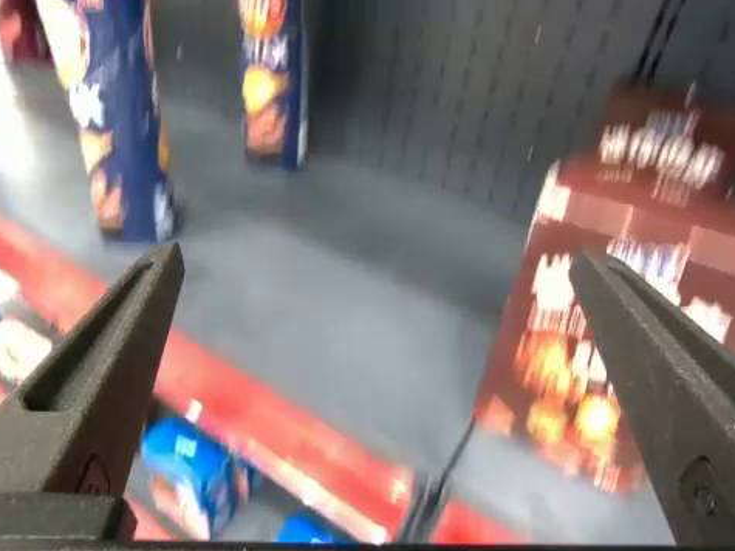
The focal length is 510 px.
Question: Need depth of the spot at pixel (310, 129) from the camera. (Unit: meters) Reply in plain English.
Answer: The spot at pixel (310, 129) sits 0.564 meters from the camera.

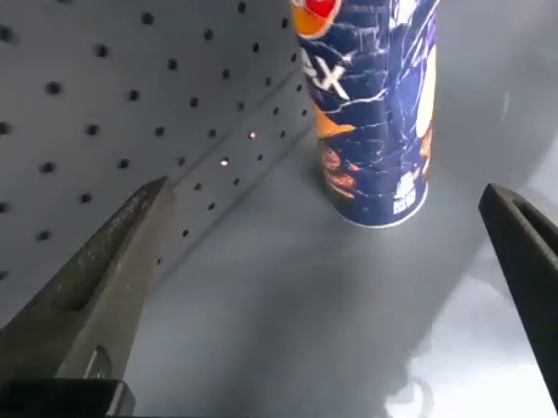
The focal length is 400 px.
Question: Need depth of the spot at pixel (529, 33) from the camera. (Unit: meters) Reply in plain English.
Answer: The spot at pixel (529, 33) sits 0.324 meters from the camera.

